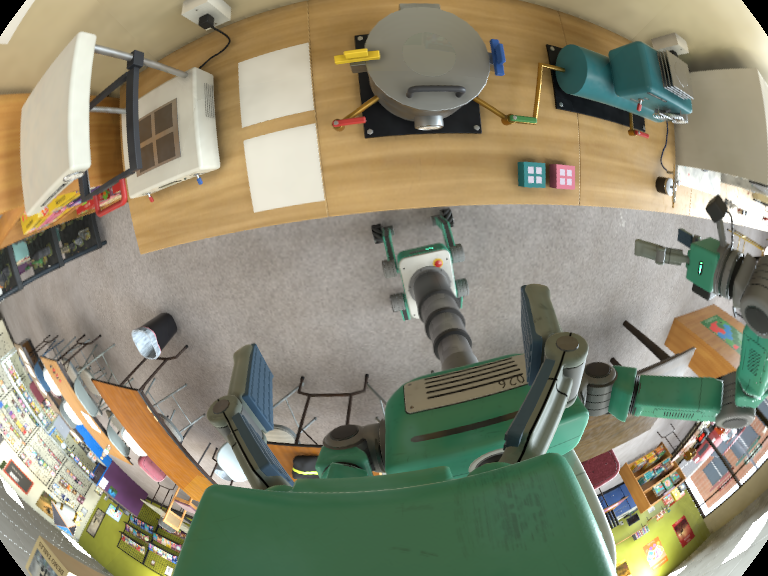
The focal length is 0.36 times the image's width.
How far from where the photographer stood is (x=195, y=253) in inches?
62.59

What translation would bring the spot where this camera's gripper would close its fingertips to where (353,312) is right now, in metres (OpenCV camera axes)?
(-0.197, 0.134, 1.638)

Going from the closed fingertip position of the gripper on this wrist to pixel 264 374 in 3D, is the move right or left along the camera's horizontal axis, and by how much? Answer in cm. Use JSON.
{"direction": "left", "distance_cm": 5.9}

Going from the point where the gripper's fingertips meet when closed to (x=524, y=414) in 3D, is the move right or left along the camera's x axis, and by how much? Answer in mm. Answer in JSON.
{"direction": "right", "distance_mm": 33}

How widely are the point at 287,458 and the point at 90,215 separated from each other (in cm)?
245.2

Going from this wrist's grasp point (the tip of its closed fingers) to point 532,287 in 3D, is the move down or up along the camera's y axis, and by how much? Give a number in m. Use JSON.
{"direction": "up", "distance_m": 0.023}

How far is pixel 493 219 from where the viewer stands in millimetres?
1518

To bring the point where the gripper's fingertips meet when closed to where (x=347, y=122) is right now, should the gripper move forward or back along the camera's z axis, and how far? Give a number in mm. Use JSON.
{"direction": "forward", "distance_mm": 361}

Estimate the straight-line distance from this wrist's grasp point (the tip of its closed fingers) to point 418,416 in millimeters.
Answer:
429

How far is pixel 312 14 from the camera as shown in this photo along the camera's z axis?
43.5 centimetres

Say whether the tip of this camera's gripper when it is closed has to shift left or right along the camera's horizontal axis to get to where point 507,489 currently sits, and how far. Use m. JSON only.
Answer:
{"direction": "right", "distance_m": 0.017}

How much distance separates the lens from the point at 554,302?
5.713 feet

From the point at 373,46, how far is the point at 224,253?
161.4cm

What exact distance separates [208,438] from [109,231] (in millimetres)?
2470

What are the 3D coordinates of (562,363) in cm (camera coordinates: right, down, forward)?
(5.2, 2.2, 6.7)

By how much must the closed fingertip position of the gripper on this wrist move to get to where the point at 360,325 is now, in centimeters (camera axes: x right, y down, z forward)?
(-15.6, 22.3, 167.7)

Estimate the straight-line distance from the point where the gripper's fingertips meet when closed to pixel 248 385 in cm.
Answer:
6.4

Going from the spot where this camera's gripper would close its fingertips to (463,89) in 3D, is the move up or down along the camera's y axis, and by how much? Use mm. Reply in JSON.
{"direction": "up", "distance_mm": 353}

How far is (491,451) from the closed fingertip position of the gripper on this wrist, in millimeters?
407

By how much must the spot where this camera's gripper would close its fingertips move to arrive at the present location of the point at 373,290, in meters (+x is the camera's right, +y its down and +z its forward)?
(-0.066, -0.008, 1.576)
